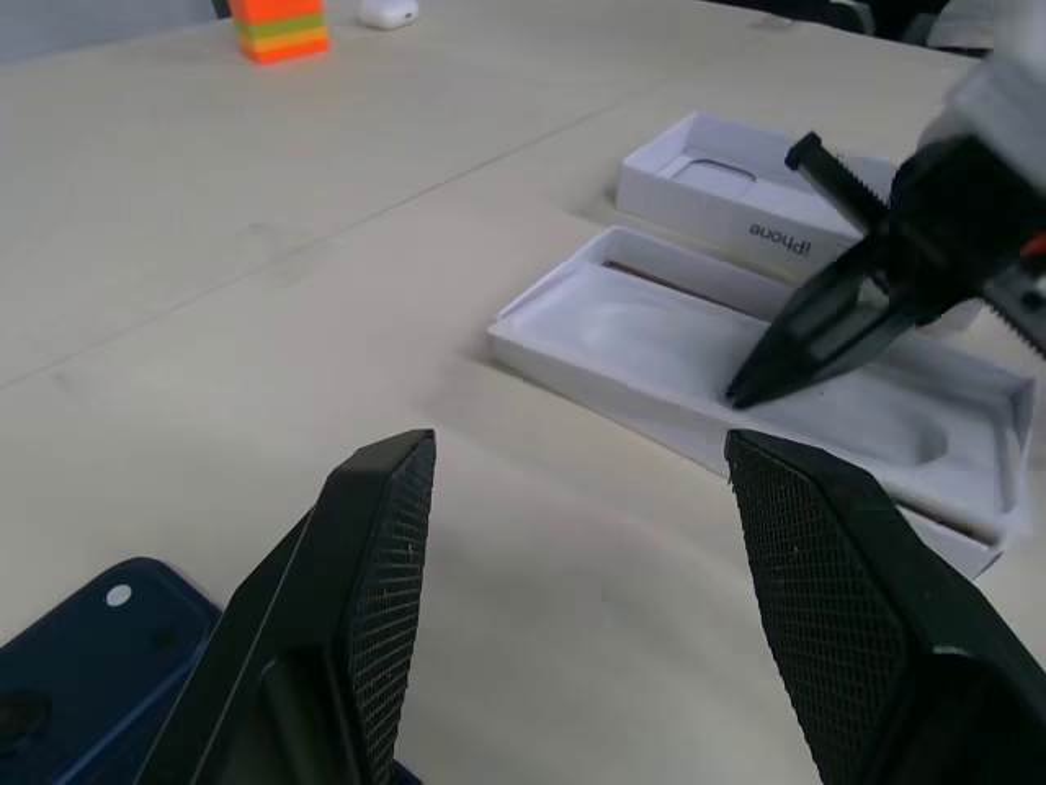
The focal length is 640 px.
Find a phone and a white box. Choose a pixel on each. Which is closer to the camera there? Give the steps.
Phone: pixel (85, 710), depth ~ 14.3 cm
White box: pixel (932, 417), depth ~ 22.3 cm
Compare the depths: 14.3 < 22.3
Closer: phone
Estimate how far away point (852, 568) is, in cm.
6.6
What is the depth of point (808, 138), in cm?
21.5
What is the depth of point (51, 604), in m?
0.164
